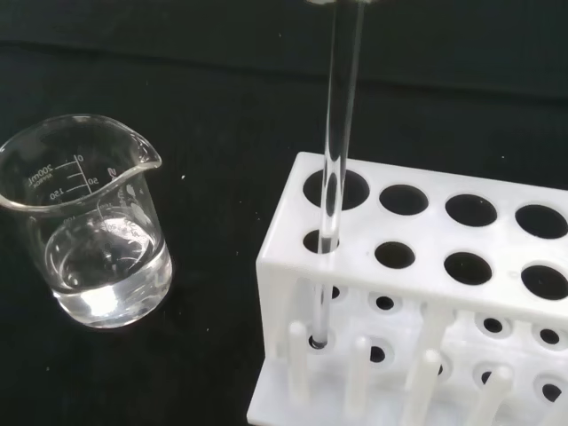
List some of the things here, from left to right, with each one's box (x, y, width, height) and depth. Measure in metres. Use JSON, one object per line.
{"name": "clear glass beaker", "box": [0, 114, 172, 214], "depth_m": 0.298}
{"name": "white plastic test tube rack", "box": [248, 154, 320, 272], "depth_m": 0.206}

